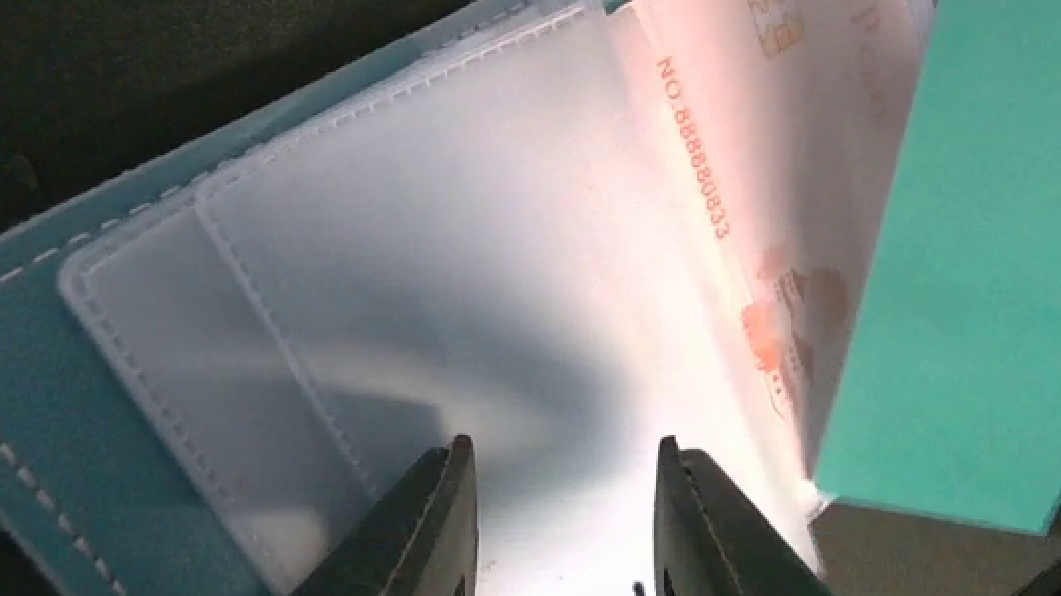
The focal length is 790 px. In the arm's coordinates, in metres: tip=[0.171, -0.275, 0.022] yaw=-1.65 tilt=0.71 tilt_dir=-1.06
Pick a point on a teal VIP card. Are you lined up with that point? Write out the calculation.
Teal VIP card: at (1023, 391)
Where the gripper would land, going straight down: (543, 474)
Error right in the image ~ 0.061 m
Error up in the image ~ 0.008 m
Image right, in the arm's axes = (cos(yaw), sin(yaw)) = (cos(-1.65), sin(-1.65)) = (-0.079, -0.997)
Image up, in the arm's axes = (-sin(yaw), cos(yaw)) = (0.997, -0.079)
Move = error right * image right + error up * image up = 0.061 * (-0.079, -0.997) + 0.008 * (0.997, -0.079) = (0.003, -0.061) m
New position = tip + move = (0.171, -0.275) + (0.003, -0.061) = (0.174, -0.336) m
Length of the move = sqrt(0.003**2 + (-0.061)**2) = 0.061 m
Lined up (within 0.02 m)? 0.061 >= 0.02, so no
